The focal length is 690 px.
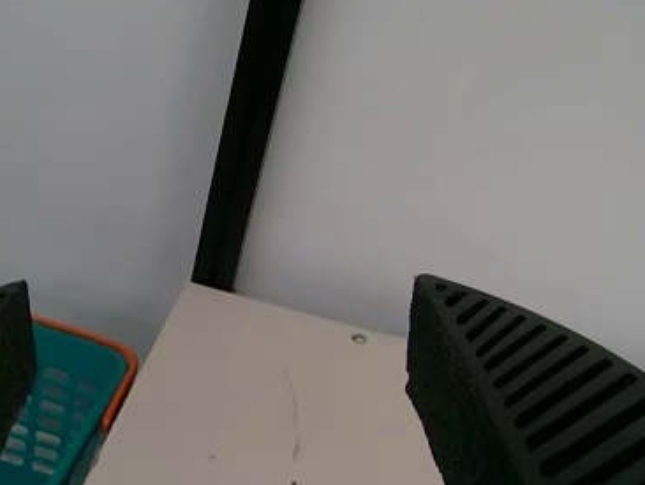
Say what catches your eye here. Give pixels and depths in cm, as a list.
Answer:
- black post [263,92]: 57.1 cm

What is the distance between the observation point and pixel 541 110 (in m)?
0.611

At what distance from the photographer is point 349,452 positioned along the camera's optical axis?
493 mm

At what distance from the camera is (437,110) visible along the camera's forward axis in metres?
0.614

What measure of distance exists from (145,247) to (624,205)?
45.1 centimetres

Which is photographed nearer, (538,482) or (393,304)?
(538,482)

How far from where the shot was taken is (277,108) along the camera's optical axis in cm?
61.8

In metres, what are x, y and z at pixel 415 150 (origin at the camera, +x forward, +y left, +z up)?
(0.629, -0.081, 0.081)

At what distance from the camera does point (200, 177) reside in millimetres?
648

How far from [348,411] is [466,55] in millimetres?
309

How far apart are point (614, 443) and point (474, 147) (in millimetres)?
556

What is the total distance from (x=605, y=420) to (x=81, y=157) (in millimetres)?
625

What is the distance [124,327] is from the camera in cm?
72.5

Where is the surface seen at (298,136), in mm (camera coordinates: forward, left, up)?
(628, 23, 94)

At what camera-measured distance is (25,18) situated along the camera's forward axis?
1.961ft

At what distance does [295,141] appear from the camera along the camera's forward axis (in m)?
0.631

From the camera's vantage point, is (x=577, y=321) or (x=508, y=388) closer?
(x=508, y=388)

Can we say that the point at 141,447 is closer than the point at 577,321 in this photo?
Yes
